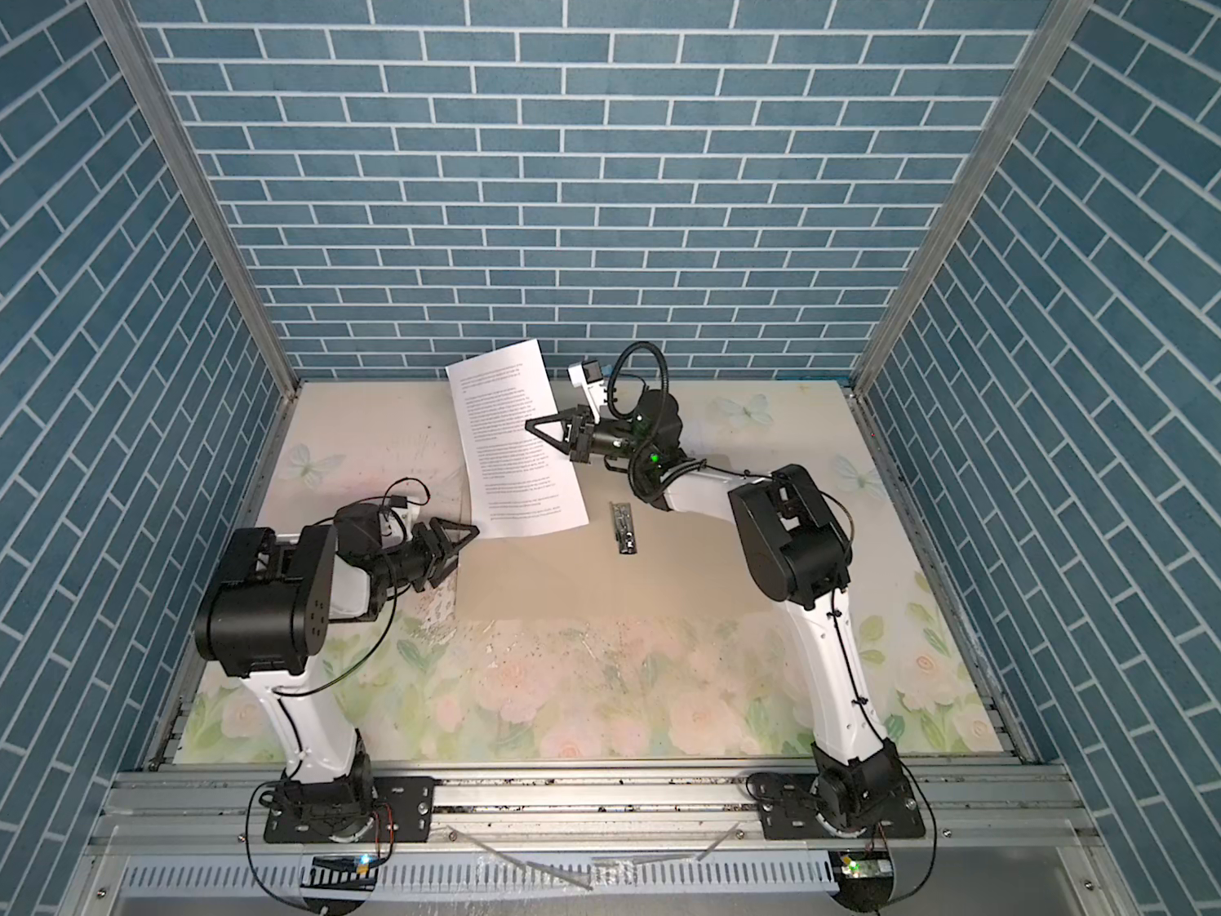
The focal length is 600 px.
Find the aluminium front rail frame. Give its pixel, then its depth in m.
(501, 842), 0.740 m
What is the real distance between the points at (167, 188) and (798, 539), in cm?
99.7
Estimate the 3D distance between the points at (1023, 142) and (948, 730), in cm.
83.6
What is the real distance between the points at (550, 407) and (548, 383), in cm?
3.8
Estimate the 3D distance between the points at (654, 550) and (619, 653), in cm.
18.1
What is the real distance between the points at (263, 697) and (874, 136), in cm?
107.6
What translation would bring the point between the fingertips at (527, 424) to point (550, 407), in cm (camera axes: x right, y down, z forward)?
3.5, -2.5, -0.7
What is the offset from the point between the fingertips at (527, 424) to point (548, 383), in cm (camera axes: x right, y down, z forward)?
3.1, -6.1, -1.9
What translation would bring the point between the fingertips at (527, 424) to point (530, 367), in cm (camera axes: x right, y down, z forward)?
0.4, -8.4, -1.8
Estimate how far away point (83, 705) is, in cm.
72.1
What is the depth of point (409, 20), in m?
0.783
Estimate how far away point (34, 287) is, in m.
0.656
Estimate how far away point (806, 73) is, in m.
0.831
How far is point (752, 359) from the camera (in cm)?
125.1
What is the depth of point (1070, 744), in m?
0.774
